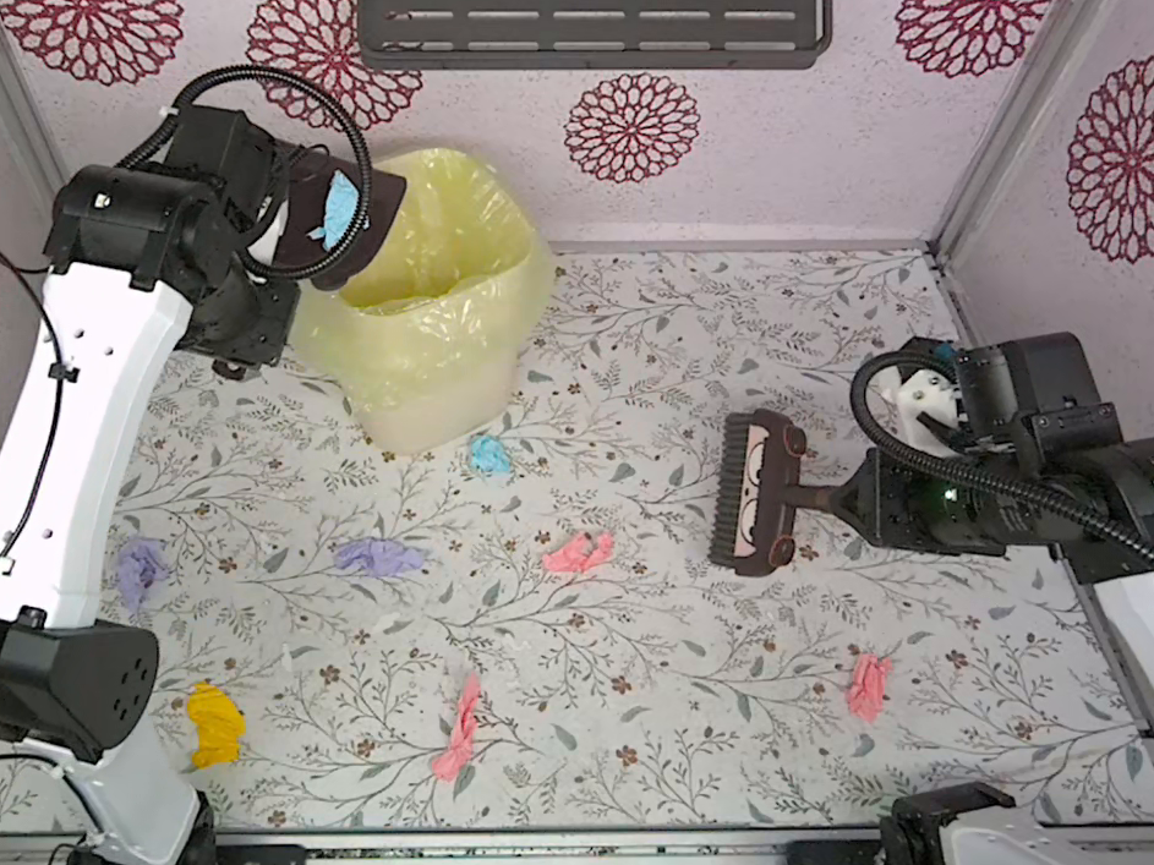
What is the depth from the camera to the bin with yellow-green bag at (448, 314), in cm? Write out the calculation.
Actual span ≈ 26.0 cm
Edges: (362, 417), (533, 212)
Span in the image = √((533 - 362)² + (417 - 212)²) = 267 px
Focal length ≈ 910 px
Depth = focal length × actual span / span in the image = 910 × 26.0 / 267 = 88.6 cm
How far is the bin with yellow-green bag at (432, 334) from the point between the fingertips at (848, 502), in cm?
36.9
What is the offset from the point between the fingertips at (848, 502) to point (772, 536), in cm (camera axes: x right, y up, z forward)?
-3.2, -4.5, 8.3
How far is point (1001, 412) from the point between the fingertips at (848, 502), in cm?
19.9
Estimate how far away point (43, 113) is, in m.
1.099
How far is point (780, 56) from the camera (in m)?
0.948
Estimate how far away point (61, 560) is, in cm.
43.7
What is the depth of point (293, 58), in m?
1.054
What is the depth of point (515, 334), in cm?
85.4
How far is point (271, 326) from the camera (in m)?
0.658
